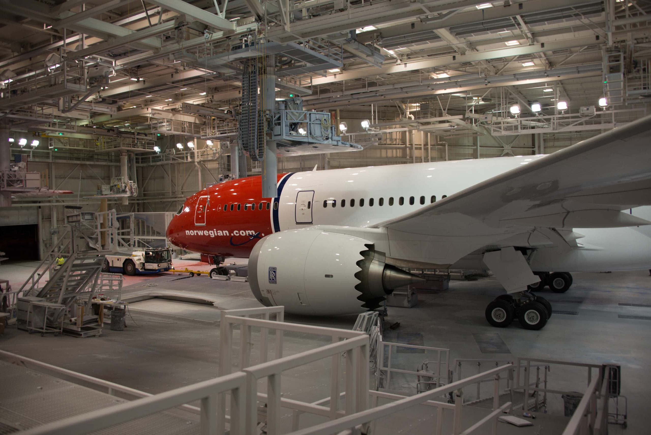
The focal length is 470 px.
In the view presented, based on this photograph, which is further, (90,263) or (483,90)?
(483,90)

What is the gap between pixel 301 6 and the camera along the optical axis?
10.4 metres

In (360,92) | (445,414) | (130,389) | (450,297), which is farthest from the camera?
(360,92)

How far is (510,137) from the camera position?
92.7 feet

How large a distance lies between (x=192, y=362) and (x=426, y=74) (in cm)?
1471

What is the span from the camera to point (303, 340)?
9578 millimetres

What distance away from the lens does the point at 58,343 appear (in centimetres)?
918

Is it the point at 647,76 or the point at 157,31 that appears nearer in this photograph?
the point at 157,31

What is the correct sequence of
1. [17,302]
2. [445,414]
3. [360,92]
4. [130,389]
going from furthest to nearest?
[360,92]
[17,302]
[445,414]
[130,389]

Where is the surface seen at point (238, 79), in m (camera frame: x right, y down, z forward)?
(-3.03, -4.79, 16.45)

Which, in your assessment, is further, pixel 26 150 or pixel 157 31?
pixel 26 150

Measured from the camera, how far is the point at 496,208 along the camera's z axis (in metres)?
7.63

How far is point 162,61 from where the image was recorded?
15945 mm

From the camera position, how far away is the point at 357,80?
2064 centimetres

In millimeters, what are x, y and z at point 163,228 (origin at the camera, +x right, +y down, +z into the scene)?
(-8905, 615, 25984)

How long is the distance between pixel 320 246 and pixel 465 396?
4.23 m

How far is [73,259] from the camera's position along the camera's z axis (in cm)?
1031

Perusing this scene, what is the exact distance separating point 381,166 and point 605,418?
8986 mm

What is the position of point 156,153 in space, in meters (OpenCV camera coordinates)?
(-13.04, -4.90, 36.44)

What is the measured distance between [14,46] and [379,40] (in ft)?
36.4

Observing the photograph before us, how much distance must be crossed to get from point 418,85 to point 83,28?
11323 mm

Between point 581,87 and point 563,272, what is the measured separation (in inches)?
402

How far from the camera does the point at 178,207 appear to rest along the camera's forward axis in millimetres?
34844
